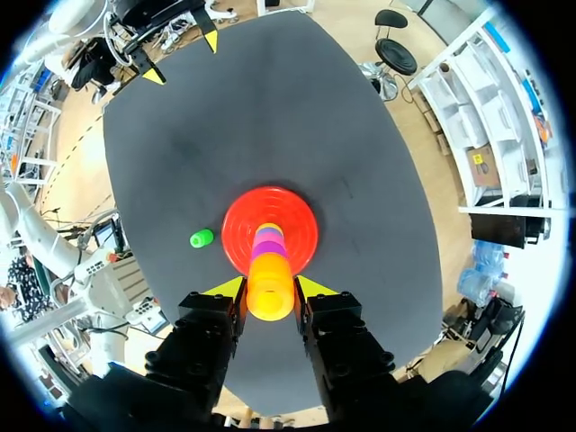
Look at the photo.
camera-to-point column 162, row 69 distance: 13.3 inches
point column 193, row 95 observed depth: 13.4 inches
point column 360, row 252 distance from lens: 13.4 inches
camera-to-point column 129, row 106 distance: 13.5 inches
